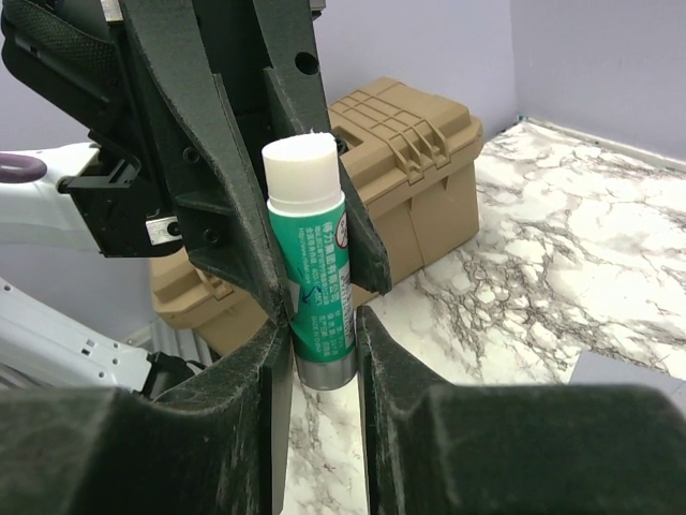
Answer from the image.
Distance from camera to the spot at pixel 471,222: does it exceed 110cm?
no
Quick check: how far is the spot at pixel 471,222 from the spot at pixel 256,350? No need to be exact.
The spot at pixel 256,350 lies at a distance from the spot at pixel 471,222 of about 56cm.
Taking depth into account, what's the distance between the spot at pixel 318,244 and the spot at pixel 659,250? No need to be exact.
The 3D distance between the spot at pixel 318,244 and the spot at pixel 659,250 comes to 58cm.
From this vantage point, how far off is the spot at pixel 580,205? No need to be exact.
The depth of the spot at pixel 580,205 is 62cm.
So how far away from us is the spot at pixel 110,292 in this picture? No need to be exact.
The distance between the lens and the spot at pixel 110,292 is 70cm.
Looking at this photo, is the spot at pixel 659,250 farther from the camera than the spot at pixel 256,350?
yes
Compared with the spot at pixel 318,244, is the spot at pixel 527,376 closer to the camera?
no
